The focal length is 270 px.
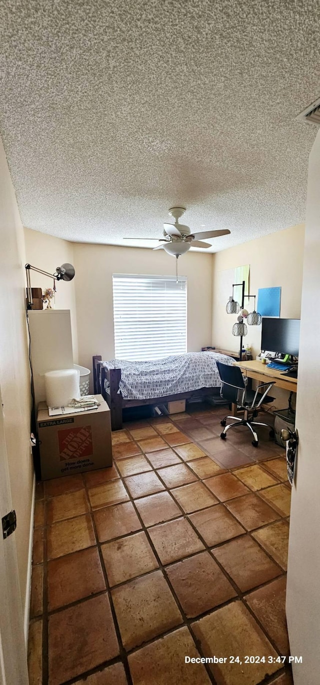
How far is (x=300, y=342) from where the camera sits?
101 centimetres

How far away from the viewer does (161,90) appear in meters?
1.15

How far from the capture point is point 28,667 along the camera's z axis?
1.09 meters

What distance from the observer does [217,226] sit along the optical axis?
10.4 feet

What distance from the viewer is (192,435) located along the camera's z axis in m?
3.10

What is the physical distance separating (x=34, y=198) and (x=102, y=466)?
2475mm

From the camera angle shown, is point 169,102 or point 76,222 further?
point 76,222

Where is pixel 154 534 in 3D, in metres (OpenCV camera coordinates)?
(-0.04, 1.25, 1.72)

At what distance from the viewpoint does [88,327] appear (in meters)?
4.17

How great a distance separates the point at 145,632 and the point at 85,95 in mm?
2416

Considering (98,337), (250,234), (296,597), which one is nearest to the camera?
(296,597)

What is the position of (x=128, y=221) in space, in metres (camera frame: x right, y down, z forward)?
(-0.35, -1.35, 2.96)

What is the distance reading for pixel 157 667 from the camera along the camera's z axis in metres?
1.07

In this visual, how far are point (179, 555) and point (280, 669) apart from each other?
623 mm

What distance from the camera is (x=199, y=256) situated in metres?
4.77

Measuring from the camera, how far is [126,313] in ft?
14.4

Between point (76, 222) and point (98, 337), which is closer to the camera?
point (76, 222)

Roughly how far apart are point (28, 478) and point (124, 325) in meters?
2.86

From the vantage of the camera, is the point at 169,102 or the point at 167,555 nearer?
the point at 169,102

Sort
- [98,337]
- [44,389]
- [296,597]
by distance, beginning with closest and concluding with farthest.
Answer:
[296,597] < [44,389] < [98,337]

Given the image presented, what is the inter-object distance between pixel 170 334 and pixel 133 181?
296cm

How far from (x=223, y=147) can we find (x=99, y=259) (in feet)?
9.40

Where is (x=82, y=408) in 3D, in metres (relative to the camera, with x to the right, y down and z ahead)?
(-0.70, 0.60, 2.42)
